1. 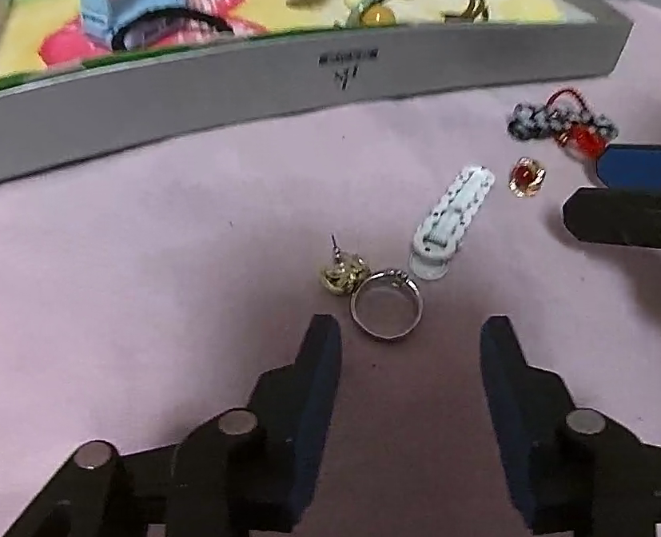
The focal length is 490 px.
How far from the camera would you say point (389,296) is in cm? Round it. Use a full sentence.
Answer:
The estimated depth of point (389,296) from the camera is 14 centimeters.
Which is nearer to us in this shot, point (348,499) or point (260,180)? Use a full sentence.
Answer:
Of point (348,499) and point (260,180), the lower depth value goes to point (348,499).
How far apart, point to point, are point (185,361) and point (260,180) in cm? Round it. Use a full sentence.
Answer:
distance from point (185,361) to point (260,180) is roughly 7 centimeters
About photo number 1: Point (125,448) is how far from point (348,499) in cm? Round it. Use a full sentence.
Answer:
Between point (348,499) and point (125,448), the distance is 6 centimeters.
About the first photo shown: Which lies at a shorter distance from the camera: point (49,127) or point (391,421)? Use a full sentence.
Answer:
Looking at point (49,127) and point (391,421), what sits nearer the lens is point (391,421).
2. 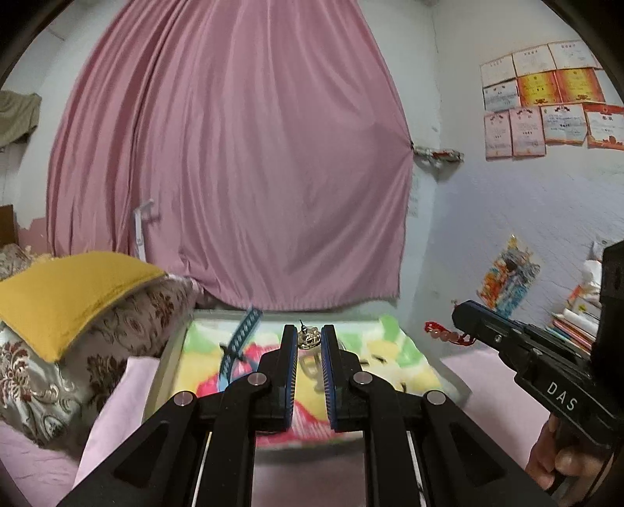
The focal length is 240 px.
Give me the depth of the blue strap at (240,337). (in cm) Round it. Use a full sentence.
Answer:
The picture puts the blue strap at (240,337) at a depth of 21 centimeters.
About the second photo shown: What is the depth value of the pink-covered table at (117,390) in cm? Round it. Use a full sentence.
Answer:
The pink-covered table at (117,390) lies at roughly 18 centimeters from the camera.
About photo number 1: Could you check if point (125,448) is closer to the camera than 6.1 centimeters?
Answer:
no
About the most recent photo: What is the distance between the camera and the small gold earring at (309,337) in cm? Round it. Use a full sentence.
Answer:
The small gold earring at (309,337) lies at roughly 14 centimeters from the camera.
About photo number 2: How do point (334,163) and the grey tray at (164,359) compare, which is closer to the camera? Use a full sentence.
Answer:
Of point (334,163) and the grey tray at (164,359), the shallower in depth is the grey tray at (164,359).
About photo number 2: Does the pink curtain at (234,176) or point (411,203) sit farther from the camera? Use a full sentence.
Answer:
Of the pink curtain at (234,176) and point (411,203), the one sitting further away is point (411,203).
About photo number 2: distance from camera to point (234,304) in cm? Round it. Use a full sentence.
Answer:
From where the picture was taken, point (234,304) is about 129 centimeters away.
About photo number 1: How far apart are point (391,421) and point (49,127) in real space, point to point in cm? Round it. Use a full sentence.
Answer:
A straight line from point (391,421) to point (49,127) would be 14 centimeters long.
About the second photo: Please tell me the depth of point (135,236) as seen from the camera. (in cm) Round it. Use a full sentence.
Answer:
The range from the camera to point (135,236) is 106 centimeters.
